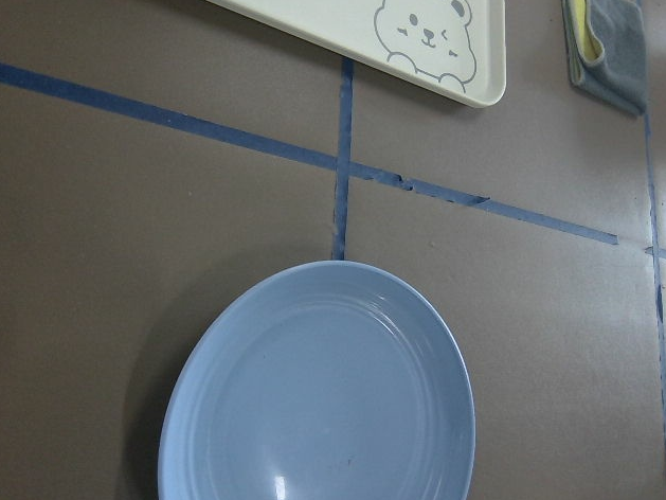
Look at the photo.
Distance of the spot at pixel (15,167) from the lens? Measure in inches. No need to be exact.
Depth: 9 in.
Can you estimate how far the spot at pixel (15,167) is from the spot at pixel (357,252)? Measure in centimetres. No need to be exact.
About 20 cm.
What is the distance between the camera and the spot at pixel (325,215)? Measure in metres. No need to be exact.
It's roughly 0.32 m from the lens.
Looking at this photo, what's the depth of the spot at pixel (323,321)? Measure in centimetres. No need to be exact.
Maybe 30 cm.
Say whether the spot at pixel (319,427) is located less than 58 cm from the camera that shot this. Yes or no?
Yes
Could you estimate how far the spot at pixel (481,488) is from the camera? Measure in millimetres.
Approximately 356 mm.
